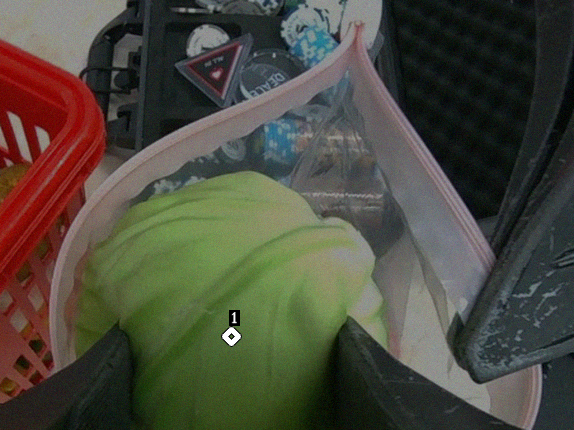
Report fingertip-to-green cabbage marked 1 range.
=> 2.6 cm.
